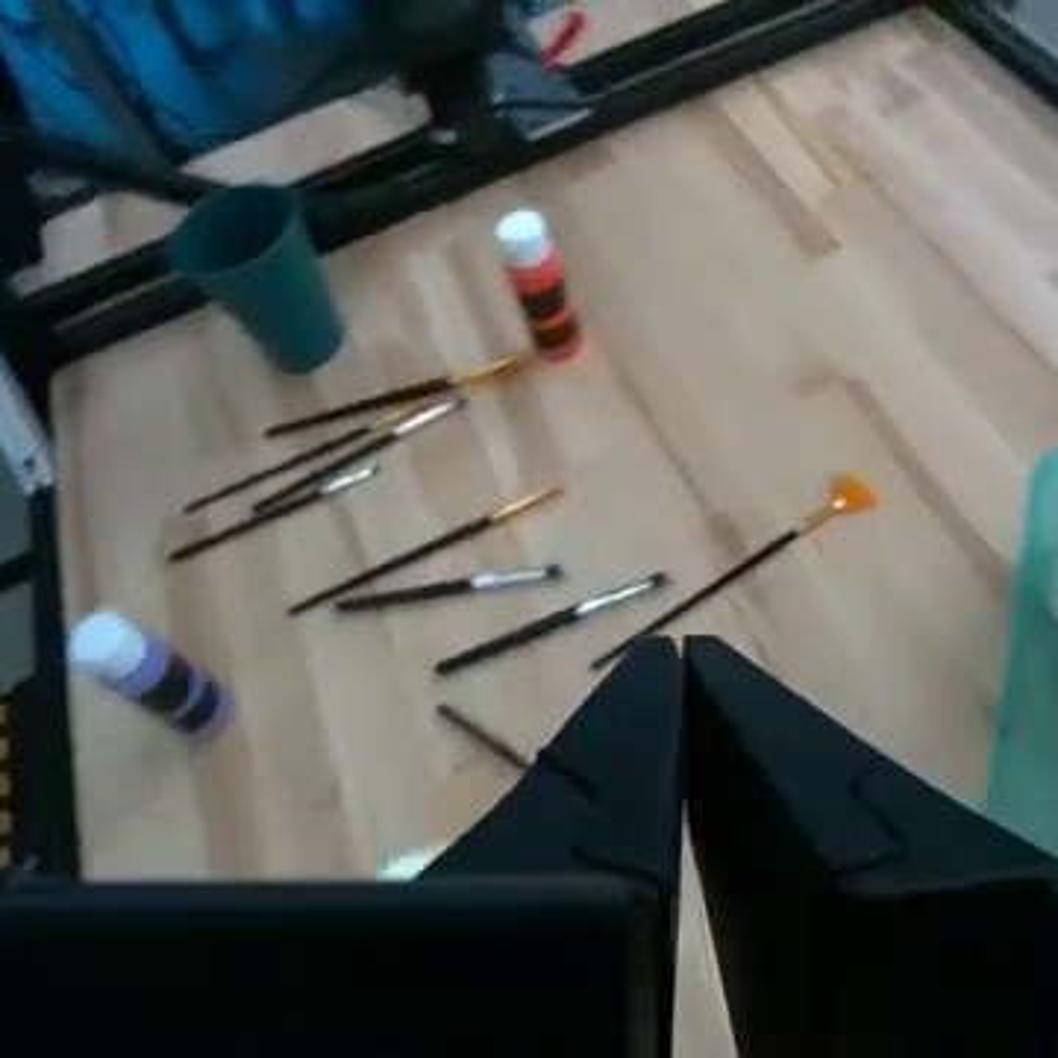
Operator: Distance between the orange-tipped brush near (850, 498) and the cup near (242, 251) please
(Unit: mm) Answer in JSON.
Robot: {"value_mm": 416}
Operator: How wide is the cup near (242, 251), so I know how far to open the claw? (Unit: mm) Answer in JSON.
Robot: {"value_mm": 68}
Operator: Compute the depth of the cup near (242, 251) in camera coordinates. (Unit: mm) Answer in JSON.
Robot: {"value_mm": 616}
